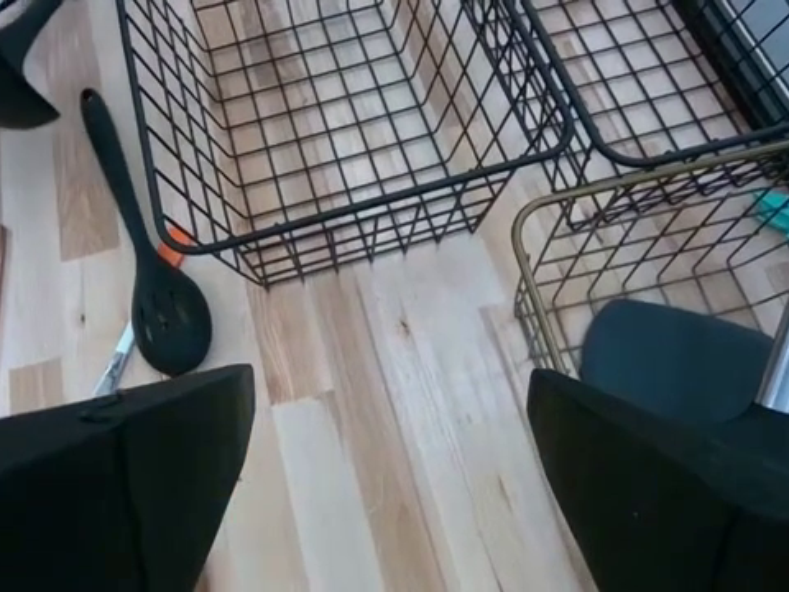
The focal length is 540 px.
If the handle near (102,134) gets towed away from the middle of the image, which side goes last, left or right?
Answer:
Right.
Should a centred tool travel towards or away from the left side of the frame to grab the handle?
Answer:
Towards.
